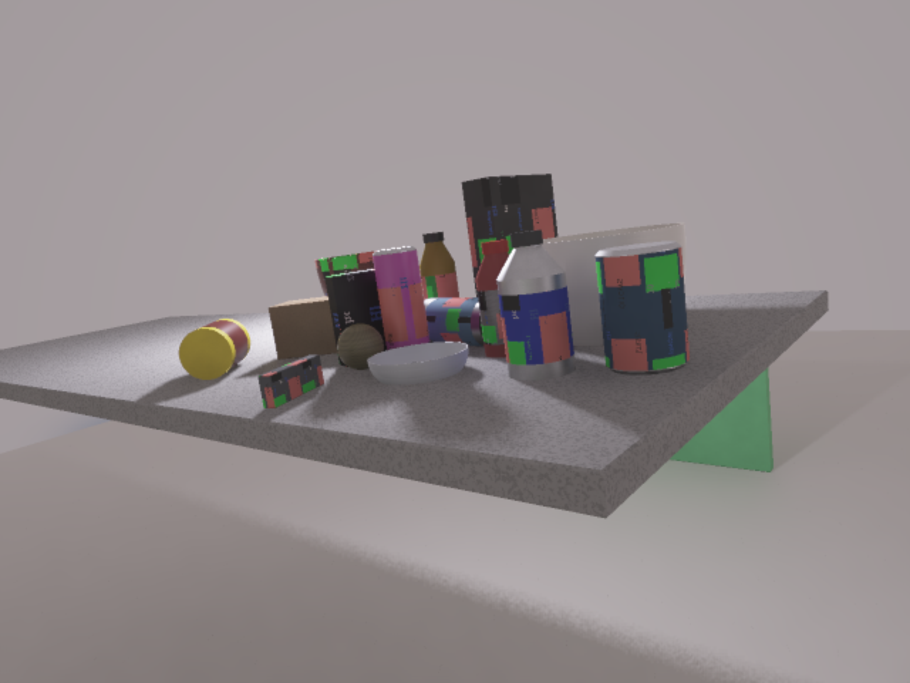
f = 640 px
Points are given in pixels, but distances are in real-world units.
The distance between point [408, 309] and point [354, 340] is 7.4 cm.
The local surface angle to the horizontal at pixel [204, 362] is 90 degrees.
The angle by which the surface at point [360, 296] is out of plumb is 0 degrees.
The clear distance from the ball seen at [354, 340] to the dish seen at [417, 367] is 1.6 cm.
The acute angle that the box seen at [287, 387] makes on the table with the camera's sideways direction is 70 degrees.
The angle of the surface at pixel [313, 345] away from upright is 0 degrees.
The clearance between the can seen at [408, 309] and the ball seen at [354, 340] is 0.7 cm.
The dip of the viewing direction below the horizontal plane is 10 degrees.
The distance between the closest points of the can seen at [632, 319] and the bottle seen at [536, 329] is 2.9 cm.
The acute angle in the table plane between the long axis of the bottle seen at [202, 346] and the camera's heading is 3 degrees.
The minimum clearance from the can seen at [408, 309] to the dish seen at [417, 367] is 1.7 cm.
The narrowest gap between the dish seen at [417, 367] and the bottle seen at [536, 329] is 5.1 cm.
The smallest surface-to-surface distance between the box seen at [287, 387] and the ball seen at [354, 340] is 3.8 cm.
